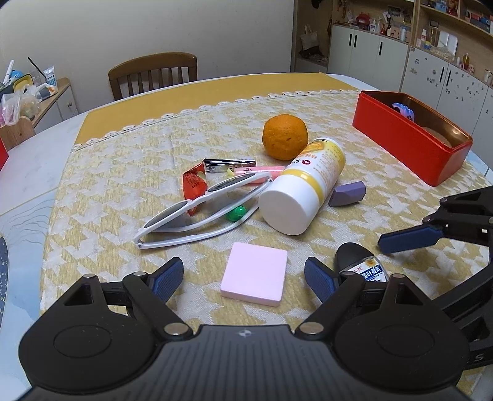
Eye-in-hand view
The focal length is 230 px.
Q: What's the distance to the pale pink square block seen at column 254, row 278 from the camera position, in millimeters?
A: 153 mm
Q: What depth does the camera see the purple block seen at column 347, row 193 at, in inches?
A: 8.0 in
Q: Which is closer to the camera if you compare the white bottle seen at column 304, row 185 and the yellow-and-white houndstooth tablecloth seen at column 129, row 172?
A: The white bottle
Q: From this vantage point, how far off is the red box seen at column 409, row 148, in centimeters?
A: 25.7 cm
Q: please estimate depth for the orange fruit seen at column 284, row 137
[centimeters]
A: 23.7 cm
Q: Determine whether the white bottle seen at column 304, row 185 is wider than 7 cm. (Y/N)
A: N
